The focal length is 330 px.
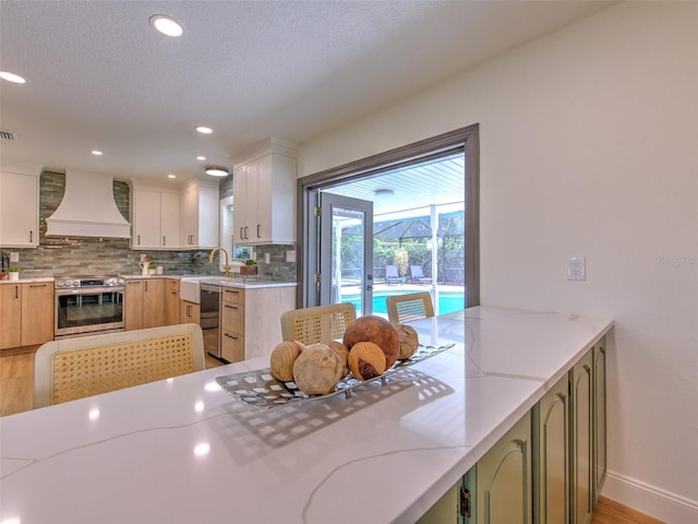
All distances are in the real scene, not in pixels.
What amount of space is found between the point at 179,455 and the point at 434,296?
6.55 meters

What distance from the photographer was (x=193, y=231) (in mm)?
4992

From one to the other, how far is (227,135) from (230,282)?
155 centimetres

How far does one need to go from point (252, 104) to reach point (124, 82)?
0.85 m

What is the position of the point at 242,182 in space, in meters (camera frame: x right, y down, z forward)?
(-1.23, -0.92, 3.88)

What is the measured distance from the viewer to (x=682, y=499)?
1.45 m

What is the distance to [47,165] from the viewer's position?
431cm

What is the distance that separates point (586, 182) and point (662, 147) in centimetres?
30

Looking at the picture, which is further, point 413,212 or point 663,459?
point 413,212

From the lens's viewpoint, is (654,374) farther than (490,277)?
No

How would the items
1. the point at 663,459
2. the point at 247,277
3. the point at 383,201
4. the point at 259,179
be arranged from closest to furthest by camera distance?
1. the point at 663,459
2. the point at 259,179
3. the point at 247,277
4. the point at 383,201

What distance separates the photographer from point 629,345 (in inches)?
61.9

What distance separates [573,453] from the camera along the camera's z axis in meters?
1.14

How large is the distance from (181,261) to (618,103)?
5994 millimetres

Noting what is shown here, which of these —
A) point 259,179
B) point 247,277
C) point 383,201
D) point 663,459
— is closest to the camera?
point 663,459

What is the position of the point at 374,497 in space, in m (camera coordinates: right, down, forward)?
(0.03, 0.30, 0.43)

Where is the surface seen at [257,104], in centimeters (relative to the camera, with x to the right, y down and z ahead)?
(-72, -124, 263)

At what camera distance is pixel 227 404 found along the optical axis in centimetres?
70

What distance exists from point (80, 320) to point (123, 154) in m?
2.25

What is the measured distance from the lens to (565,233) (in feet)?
5.75

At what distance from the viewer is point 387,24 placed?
5.72 feet

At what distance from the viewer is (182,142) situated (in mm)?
3480

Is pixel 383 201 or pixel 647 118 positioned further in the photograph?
pixel 383 201
